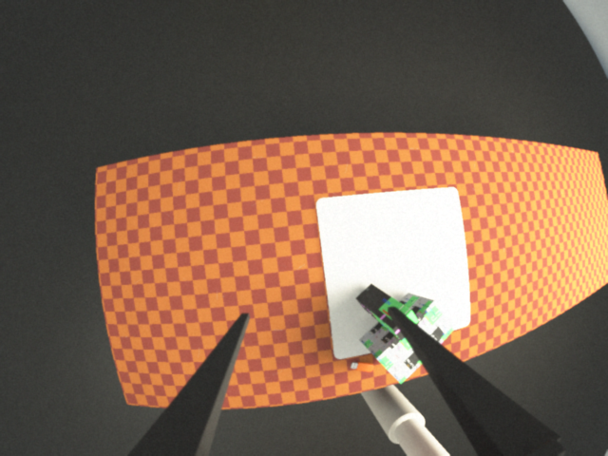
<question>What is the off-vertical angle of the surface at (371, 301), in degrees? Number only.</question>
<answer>21</answer>
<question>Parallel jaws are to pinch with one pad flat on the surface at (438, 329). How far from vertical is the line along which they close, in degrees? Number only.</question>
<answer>0</answer>
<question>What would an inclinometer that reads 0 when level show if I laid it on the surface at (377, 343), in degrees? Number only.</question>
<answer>90</answer>
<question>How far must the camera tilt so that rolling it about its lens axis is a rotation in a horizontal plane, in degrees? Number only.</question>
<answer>7</answer>
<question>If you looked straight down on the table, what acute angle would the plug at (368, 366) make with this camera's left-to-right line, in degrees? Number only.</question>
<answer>15</answer>
